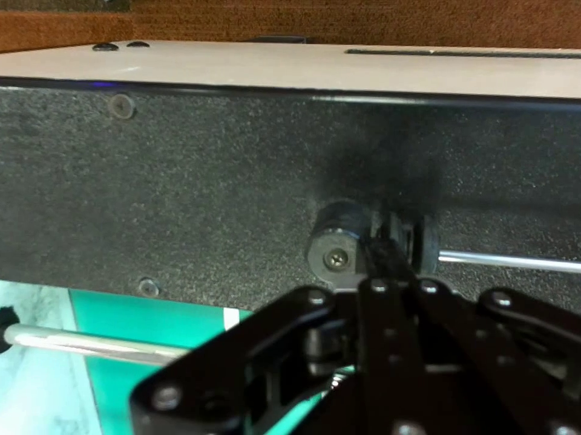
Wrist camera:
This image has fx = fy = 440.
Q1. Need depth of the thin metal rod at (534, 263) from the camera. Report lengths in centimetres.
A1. I'd say 17.2 cm.

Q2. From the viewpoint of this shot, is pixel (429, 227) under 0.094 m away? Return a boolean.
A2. False

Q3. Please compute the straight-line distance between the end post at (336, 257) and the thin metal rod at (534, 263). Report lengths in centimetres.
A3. The distance is about 7.7 cm.

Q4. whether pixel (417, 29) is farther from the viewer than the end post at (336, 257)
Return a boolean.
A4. True

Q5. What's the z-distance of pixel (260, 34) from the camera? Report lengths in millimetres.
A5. 1026 mm.

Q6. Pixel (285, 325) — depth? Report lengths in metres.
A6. Around 0.107 m.

